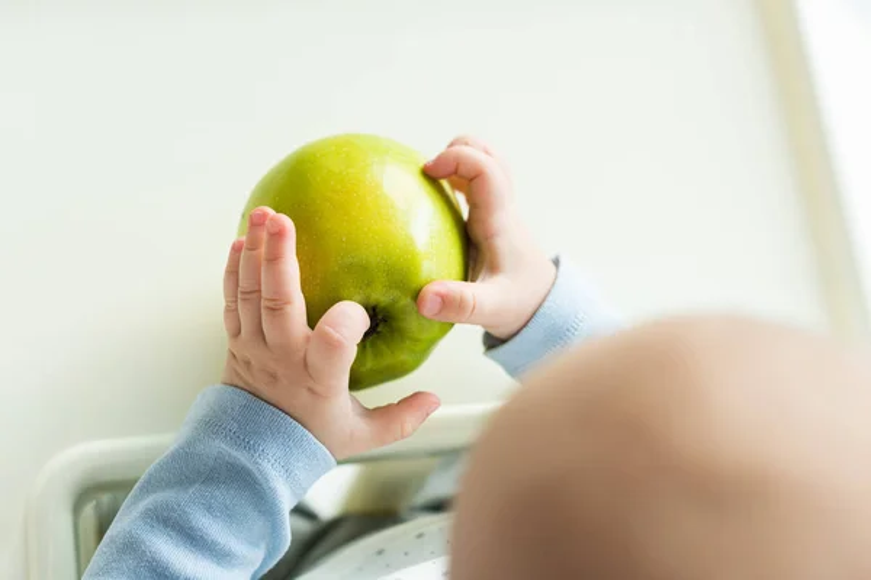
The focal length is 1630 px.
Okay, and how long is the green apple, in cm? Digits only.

7.5

